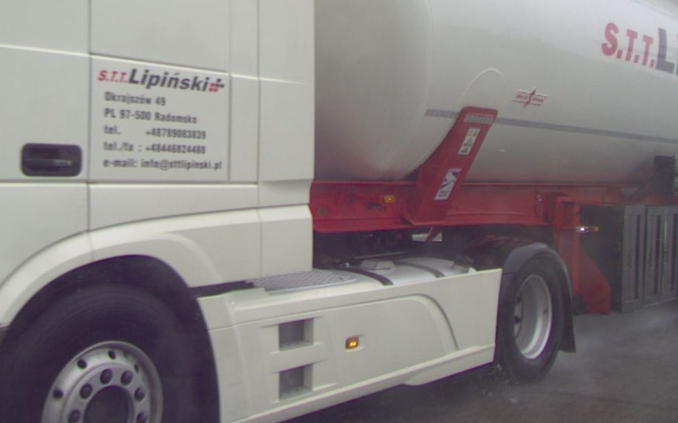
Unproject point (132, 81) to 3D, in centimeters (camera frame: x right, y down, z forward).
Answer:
(-85, -52, 307)

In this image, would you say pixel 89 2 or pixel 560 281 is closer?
pixel 89 2

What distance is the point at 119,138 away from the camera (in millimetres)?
3006

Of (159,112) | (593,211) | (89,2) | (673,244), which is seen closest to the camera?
(89,2)

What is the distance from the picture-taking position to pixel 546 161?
687 cm

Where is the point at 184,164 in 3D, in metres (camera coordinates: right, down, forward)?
(-0.68, -0.19, 3.29)

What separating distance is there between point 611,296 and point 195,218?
5255 mm

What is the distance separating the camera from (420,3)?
15.7 feet

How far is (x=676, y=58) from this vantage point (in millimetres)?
7783

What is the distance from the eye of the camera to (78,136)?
2836 mm

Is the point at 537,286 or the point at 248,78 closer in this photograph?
the point at 248,78

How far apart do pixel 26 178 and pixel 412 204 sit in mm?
3369

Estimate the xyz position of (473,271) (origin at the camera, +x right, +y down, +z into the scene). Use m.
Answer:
(0.82, 0.36, 5.18)

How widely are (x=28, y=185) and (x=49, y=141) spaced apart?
0.18 m

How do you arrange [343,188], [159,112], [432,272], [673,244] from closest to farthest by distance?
[159,112] → [343,188] → [432,272] → [673,244]

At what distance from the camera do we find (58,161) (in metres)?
2.76

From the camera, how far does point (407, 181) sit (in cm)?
549

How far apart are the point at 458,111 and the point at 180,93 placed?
8.12 feet

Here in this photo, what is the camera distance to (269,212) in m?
3.73

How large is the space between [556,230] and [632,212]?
0.72 meters

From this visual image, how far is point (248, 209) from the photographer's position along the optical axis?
11.9ft

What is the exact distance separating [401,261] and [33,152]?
315cm

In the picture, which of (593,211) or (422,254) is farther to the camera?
(593,211)
